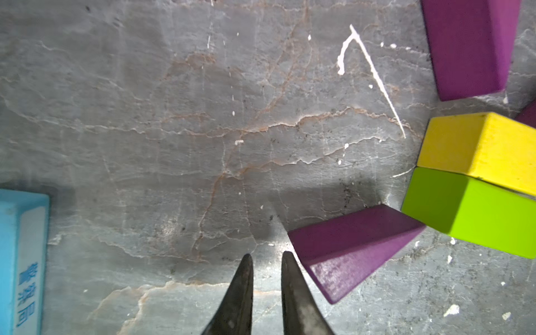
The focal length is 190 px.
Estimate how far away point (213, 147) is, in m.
0.099
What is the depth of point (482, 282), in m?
0.135
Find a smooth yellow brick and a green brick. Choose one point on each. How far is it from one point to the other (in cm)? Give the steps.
Smooth yellow brick: at (483, 145), depth ≈ 8.8 cm
Green brick: at (471, 210), depth ≈ 9.0 cm
Gap across the image ≈ 2.9 cm
Depth gap = 9.0 - 8.8 = 0.2 cm
Distance = sqrt(gap across the image^2 + depth gap^2) = sqrt(2.9^2 + 0.2^2) = 2.9 cm
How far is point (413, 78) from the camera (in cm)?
11.1
